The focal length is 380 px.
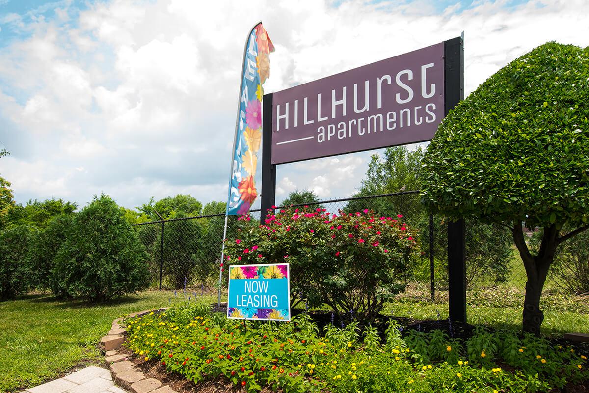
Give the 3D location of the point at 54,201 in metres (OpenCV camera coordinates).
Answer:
(-19.51, 0.42, 30.72)

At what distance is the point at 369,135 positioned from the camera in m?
4.73

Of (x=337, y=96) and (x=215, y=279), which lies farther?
(x=215, y=279)

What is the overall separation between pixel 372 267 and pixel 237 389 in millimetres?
1730

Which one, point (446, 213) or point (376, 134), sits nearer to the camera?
point (446, 213)

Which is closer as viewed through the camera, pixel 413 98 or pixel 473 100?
pixel 473 100

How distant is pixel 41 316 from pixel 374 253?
18.6 feet

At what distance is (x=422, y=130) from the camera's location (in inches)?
170

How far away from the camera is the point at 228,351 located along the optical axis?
2938 millimetres

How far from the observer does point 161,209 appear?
47.0m

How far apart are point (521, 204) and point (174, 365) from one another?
295cm

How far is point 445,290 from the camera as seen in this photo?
262 inches

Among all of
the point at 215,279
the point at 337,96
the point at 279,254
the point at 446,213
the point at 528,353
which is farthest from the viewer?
the point at 215,279

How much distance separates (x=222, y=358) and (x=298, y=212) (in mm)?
1956

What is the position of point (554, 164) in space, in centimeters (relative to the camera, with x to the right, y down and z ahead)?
(191, -24, 277)

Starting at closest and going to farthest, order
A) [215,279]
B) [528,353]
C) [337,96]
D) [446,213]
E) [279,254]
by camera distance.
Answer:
[528,353]
[446,213]
[279,254]
[337,96]
[215,279]

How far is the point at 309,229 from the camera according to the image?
405 centimetres

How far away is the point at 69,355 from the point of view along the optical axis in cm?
380

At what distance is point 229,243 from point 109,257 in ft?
12.2

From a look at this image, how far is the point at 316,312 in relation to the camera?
498cm

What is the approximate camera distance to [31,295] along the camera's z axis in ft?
31.2

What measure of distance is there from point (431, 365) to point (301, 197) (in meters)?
7.81

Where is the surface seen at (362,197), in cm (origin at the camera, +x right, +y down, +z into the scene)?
(112, 2, 621)
